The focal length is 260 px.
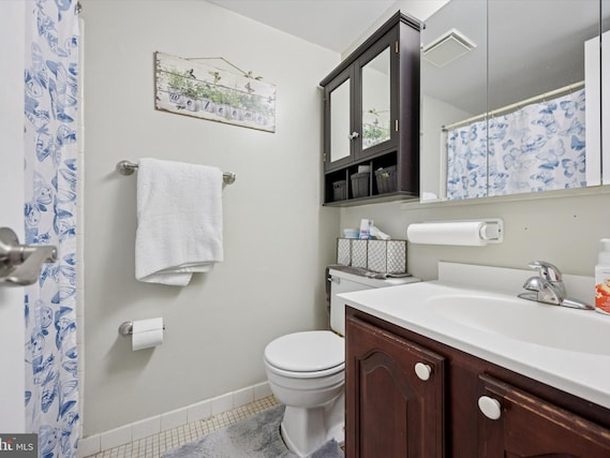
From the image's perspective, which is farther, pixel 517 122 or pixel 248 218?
pixel 248 218

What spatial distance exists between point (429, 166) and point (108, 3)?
1676 mm

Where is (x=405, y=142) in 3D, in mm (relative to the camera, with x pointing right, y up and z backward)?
(473, 406, -1228)

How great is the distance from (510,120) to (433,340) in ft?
2.77

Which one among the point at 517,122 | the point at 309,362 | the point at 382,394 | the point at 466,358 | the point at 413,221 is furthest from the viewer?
the point at 413,221

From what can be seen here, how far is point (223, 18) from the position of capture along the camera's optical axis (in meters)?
1.49

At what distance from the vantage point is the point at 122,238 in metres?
1.27

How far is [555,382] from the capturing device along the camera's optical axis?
43 centimetres

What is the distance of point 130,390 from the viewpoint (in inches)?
50.2

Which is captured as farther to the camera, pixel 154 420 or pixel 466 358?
pixel 154 420

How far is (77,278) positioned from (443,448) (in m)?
1.45

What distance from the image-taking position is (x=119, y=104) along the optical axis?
1.26 m

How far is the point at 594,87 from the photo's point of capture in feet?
2.48

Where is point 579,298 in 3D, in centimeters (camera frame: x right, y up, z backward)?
(84, -21, -80)

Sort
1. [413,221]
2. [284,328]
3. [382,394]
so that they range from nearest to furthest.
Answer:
[382,394], [413,221], [284,328]

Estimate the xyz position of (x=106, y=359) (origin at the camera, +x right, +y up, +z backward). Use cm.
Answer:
(-92, -61, -123)

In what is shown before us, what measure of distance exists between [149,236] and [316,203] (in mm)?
1008

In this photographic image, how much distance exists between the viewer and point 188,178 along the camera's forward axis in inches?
52.2

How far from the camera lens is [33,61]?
0.67 m

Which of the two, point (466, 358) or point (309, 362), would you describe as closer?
point (466, 358)

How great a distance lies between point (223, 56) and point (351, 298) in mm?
1489

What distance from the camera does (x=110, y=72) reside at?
1.24 meters

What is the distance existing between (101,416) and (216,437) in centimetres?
53
